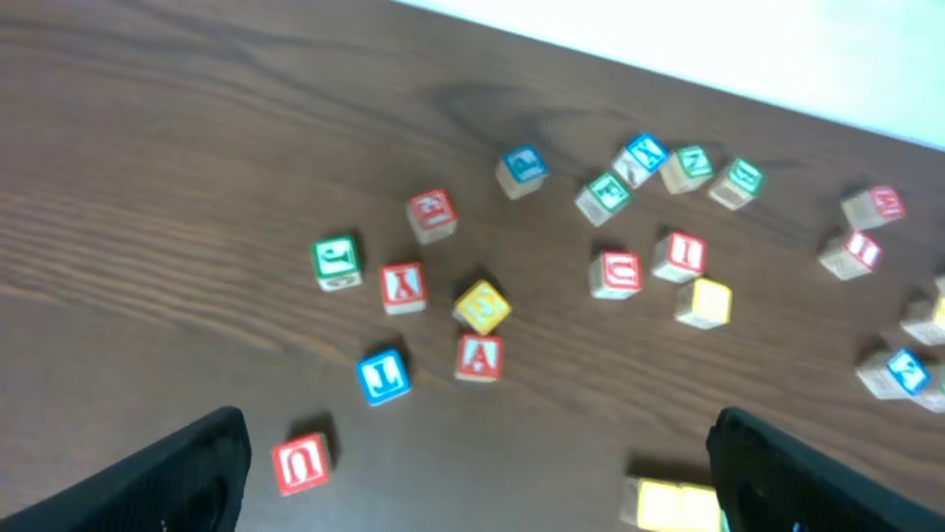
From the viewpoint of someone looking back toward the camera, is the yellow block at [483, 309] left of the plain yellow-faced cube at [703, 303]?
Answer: no
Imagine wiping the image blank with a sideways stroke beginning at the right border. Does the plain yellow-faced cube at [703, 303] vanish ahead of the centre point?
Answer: yes
